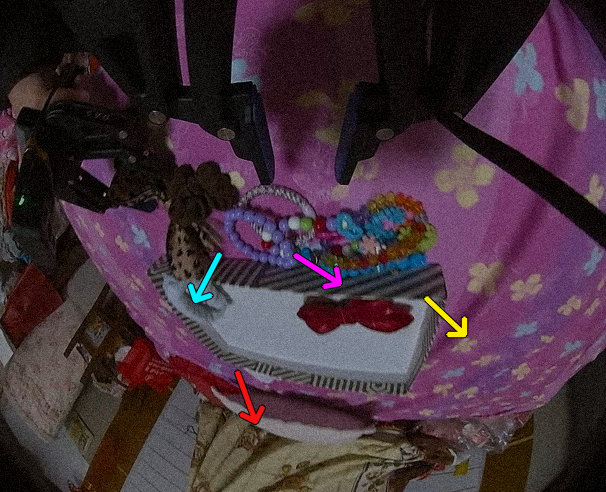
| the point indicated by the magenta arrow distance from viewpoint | 16.8cm |
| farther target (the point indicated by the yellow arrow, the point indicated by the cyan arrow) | the point indicated by the cyan arrow |
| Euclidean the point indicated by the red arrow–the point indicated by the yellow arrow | 53.6cm |
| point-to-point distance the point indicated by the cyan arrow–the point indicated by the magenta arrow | 16.7cm |
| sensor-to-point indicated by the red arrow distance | 44.5cm |
